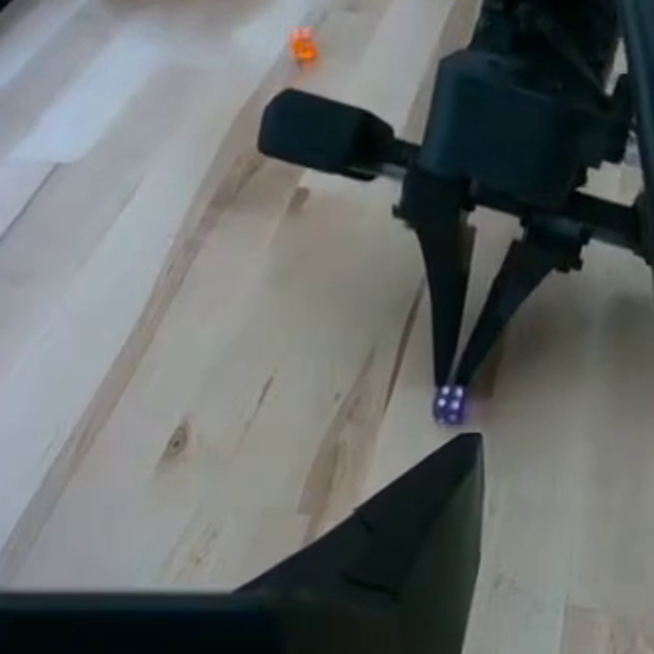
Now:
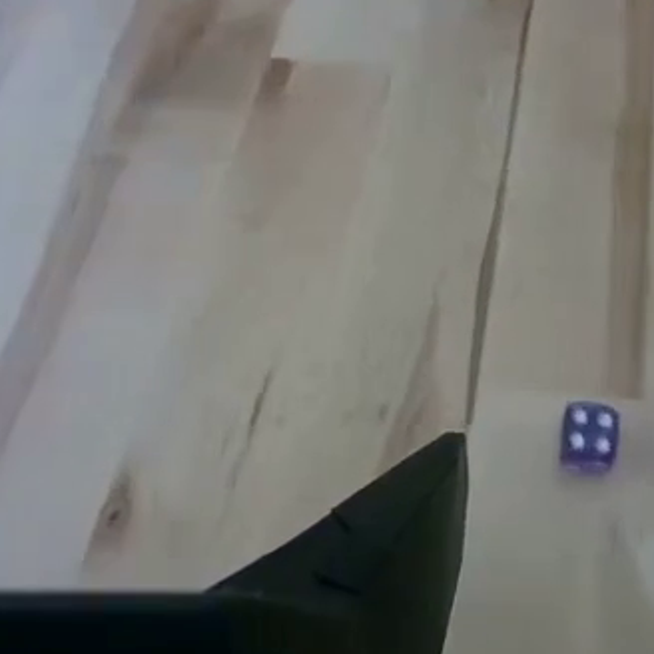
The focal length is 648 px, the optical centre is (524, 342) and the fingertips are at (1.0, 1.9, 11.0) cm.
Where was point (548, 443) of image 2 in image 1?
[429, 410]
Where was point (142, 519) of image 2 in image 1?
[192, 445]
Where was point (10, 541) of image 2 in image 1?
[116, 454]
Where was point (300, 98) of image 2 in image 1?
[312, 214]
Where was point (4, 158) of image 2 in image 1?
[130, 239]
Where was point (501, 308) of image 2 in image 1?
[414, 345]
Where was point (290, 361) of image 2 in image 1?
[288, 364]
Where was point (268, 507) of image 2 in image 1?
[265, 445]
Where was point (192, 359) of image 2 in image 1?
[231, 360]
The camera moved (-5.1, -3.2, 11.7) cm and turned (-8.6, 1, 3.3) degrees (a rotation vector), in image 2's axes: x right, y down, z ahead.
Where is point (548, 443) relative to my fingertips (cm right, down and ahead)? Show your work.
Match in image 1: (429, 410)
Lens distortion: small
With the camera's turn undone = (429, 410) rotated by (8.6, -1, -3.3) degrees = (419, 318)
Disparity in x = 419 − 548 = -129 px
Pixels from centre = 419 − 524 = -105 px
Depth = (focal length × move right − pixels from centre × move ahead) / disparity = (648 × (-5.1) − (-105) × 11.7) / (-129) = (-3304.8 − (-1228.5)) / (-129) = -2076.3 / (-129) = 16.1 cm
Right of the camera = (x − centre x) × depth / focal length = (548 − 524) × 16.1 / 648 = 0.6 cm
Down from the camera = (y − centre y) × depth / focal length = (443 − 342) × 16.1 / 648 = 2.5 cm
From the fingertips = (right, down, depth) − fingertips = (0.6, 2.5, 16.1) − (1.0, 1.9, 11.0) = (-0.4, 0.6, 5.1) cm
Between the fingers? no
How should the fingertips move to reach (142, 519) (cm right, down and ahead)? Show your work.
Match in image 1: (192, 445)
Lens distortion: small
With the camera's turn undone = (192, 445) rotated by (8.6, -1, -3.3) degrees = (186, 366)
Disparity in y = 366 − 519 = -153 px
Pixels from centre = 366 − 342 = 24 px
Depth = (focal length × move down − pixels from centre × move ahead) / disparity = (648 × (-3.2) − 24 × 11.7) / (-153) = (-2073.6 − 280.8) / (-153) = -2354.4 / (-153) = 15.4 cm
Right of the camera ≈ -9.2 cm
Down from the camera ≈ 4.3 cm
From the fingertips = (right, down, depth) − fingertips = (-9.2, 4.3, 15.4) − (1.0, 1.9, 11.0) = (-10.2, 2.4, 4.4) cm
Between the fingers? no
